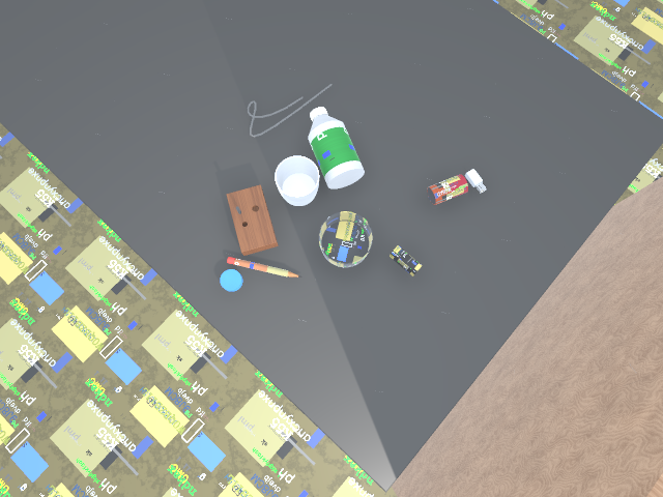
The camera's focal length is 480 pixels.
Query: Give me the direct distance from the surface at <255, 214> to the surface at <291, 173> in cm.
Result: Roughly 10 cm.
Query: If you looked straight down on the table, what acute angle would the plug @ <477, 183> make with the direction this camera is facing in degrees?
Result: Roughly 33 degrees.
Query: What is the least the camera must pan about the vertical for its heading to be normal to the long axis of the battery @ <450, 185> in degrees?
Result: Roughly 23 degrees.
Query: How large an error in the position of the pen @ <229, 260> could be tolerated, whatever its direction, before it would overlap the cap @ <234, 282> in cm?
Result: Roughly 1 cm.
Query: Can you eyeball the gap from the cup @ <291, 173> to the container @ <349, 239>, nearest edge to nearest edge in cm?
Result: Roughly 5 cm.
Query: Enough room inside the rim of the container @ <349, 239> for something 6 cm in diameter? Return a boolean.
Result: True
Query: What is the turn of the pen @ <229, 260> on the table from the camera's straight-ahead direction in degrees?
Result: Roughly 78 degrees.
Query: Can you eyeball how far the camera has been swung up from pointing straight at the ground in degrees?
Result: Roughly 15 degrees.
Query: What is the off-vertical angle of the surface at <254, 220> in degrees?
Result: Roughly 90 degrees.
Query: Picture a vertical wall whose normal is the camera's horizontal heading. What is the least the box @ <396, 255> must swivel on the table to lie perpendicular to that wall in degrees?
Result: Roughly 49 degrees.
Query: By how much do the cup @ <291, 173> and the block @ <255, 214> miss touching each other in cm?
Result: Roughly 3 cm.
